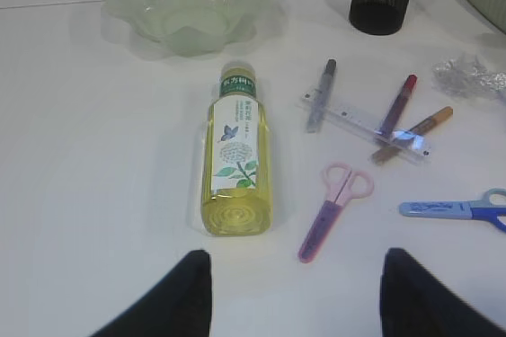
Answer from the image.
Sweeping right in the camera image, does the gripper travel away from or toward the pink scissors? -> Toward.
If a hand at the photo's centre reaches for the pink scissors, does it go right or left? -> Right.
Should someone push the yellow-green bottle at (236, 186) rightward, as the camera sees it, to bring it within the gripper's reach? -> Yes.
